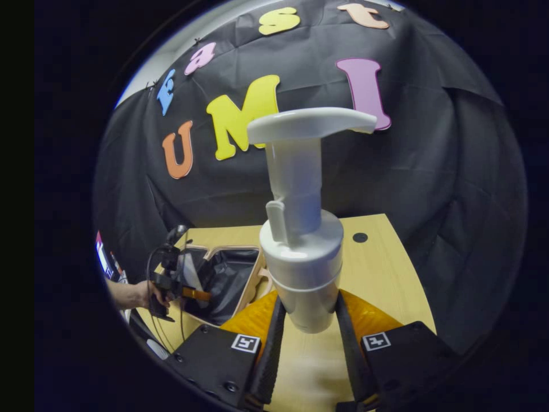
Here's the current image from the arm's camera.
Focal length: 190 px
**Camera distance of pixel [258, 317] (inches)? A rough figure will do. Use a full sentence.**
Pixel [258, 317] has a depth from the camera of 4 in.

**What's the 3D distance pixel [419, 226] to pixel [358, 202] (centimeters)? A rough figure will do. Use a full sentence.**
A string stretched from pixel [419, 226] to pixel [358, 202] would measure 36 cm.

